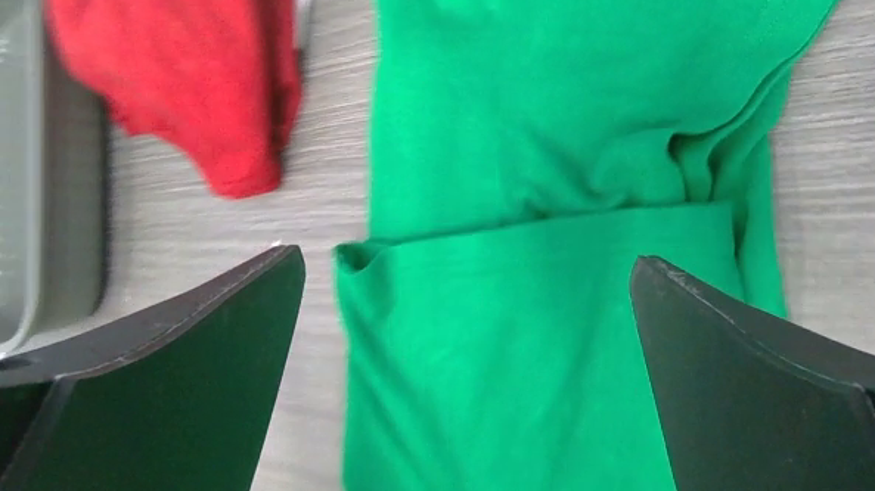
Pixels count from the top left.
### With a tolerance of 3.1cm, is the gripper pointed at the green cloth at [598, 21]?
No.

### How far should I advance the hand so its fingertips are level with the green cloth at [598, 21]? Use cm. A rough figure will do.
About 15cm.

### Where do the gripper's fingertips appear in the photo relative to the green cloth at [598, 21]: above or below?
Below.

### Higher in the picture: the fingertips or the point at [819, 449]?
The fingertips.

